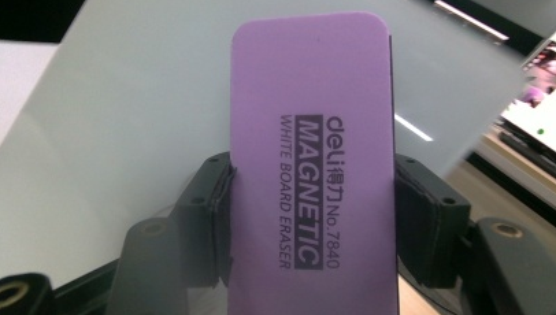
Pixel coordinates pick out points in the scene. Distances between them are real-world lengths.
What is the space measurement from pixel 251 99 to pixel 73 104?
0.485 feet

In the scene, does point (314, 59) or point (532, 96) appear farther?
point (532, 96)

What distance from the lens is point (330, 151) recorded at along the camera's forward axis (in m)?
0.09

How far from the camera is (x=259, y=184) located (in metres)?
0.09

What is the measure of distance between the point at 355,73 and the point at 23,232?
0.720 ft

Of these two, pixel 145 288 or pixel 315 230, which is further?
pixel 315 230

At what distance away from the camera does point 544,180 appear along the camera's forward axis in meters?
1.12

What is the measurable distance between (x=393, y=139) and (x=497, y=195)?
58.34 inches

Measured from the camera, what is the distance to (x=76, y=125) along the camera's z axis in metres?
0.18

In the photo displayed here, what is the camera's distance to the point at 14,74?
38.1 cm

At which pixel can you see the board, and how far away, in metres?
(129, 100), 0.167 metres

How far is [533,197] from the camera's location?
86.7 cm

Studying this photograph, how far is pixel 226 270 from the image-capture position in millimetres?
84

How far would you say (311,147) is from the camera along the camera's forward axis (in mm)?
86

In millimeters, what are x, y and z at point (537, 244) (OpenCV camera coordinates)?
(53, 18, 60)

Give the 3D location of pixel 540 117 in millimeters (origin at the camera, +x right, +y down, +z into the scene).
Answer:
(1238, -191, 1378)

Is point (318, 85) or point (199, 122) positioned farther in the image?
point (199, 122)

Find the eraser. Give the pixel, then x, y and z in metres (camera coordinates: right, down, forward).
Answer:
[314, 162], at (0.010, 0.001, 0.086)

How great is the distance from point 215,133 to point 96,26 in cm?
11.0
